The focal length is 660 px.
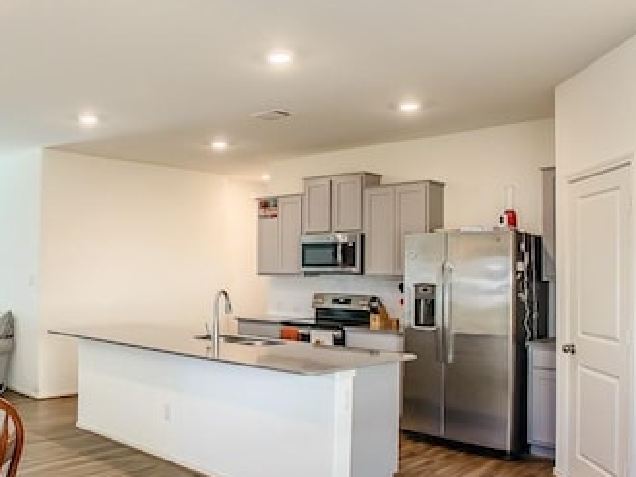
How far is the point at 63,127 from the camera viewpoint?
5711 mm

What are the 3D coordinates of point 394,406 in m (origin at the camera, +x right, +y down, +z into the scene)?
(0.47, 1.08, 4.35)

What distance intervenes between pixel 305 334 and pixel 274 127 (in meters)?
2.06

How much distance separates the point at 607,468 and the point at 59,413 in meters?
4.52

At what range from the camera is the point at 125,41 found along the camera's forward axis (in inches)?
145

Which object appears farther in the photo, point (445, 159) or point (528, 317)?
point (445, 159)

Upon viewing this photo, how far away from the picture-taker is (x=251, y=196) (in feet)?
30.1

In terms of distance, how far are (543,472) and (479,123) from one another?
9.36ft

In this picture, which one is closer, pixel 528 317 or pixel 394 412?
pixel 394 412

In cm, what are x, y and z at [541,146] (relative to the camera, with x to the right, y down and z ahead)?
(182, -76, 596)

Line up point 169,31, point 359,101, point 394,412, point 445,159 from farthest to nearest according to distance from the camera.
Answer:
point 445,159 > point 359,101 > point 394,412 > point 169,31

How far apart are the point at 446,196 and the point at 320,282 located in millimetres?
1711

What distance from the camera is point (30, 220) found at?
678 cm

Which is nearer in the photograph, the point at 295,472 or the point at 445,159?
the point at 295,472

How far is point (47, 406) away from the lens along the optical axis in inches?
247

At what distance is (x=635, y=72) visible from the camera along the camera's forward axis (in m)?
3.92

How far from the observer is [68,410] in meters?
6.14

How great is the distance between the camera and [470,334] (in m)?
5.45

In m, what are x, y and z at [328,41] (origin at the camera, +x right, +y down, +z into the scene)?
(0.04, -1.10, 3.81)

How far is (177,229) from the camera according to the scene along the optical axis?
8.05 meters

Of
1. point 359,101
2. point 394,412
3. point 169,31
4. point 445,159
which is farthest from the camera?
point 445,159

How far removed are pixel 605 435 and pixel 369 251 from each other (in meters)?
2.87

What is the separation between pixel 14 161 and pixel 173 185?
1918 mm
